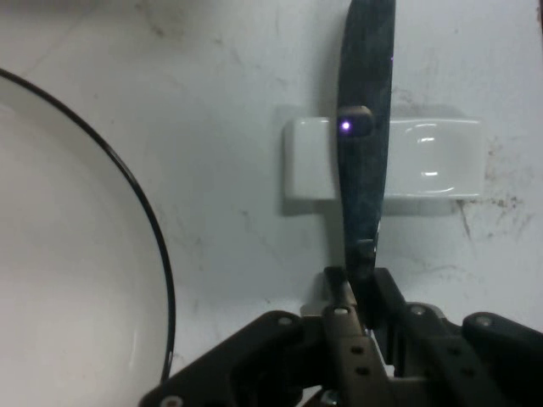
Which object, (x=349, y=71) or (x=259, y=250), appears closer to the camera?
(x=349, y=71)

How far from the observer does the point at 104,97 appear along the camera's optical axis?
0.666 feet

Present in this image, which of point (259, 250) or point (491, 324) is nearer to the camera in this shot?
point (491, 324)

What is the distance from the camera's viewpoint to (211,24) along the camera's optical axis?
0.203 metres

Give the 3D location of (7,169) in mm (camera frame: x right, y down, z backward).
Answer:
(-103, -13, -201)

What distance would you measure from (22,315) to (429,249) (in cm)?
16.5

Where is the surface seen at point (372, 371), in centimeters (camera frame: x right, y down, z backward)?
(2.0, 3.4, -10.4)

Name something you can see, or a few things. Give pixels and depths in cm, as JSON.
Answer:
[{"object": "metal table knife", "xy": [366, 153], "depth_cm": 18.5}]

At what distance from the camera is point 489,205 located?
0.209 metres

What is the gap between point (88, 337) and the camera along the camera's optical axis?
206mm

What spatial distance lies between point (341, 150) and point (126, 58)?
0.091m

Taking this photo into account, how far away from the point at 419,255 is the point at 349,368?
0.373 feet

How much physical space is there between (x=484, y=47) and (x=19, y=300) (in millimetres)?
210

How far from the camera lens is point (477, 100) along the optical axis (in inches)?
8.15

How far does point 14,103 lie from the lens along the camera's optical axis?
19.9cm

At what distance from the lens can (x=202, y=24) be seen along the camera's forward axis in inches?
7.98

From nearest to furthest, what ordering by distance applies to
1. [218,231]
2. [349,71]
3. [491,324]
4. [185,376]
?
[185,376] < [491,324] < [349,71] < [218,231]

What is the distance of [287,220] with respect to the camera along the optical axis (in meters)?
0.207
